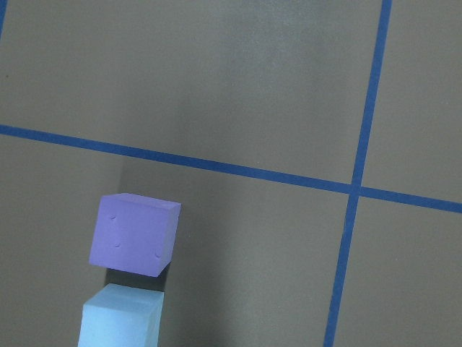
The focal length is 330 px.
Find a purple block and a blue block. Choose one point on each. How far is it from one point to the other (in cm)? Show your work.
Purple block: at (135, 230), depth ≈ 29.1 cm
Blue block: at (120, 317), depth ≈ 29.2 cm
Difference in the image plane ≈ 7.8 cm
Depth difference = 29.2 − 29.1 = 0.1 cm
Distance = √(difference in the image plane² + depth difference²) = √(7.8² + 0.1²) = 7.8 cm
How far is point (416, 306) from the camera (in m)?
0.344
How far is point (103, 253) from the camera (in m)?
0.291
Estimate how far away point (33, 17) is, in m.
0.355
